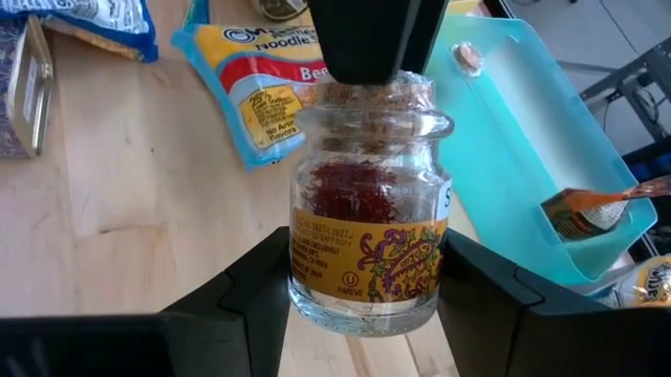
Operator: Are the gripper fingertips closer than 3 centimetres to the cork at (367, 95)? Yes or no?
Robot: no
